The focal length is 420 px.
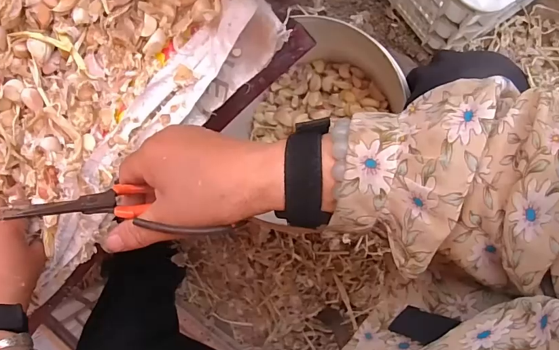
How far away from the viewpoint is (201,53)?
12.99 inches

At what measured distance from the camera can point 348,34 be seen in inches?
19.80

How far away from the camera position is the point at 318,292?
28.14 inches

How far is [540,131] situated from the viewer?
0.617 ft

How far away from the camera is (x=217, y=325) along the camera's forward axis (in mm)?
773

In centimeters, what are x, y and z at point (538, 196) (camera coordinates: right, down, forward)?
(13.6, 0.9, 18.9)

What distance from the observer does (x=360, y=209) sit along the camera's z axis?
0.767 ft

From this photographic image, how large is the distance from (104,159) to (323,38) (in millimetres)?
335

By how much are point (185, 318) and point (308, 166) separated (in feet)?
2.002

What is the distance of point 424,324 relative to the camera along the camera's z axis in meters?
0.298

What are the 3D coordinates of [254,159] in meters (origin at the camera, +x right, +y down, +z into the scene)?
(-0.014, -0.009, 0.247)

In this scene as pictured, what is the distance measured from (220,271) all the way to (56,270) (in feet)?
1.170

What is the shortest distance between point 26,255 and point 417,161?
321mm

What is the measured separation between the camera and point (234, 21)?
29.8 cm

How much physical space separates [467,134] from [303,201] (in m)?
0.100

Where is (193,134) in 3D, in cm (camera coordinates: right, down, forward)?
(-5.5, -2.6, 26.5)

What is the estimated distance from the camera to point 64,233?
1.225ft
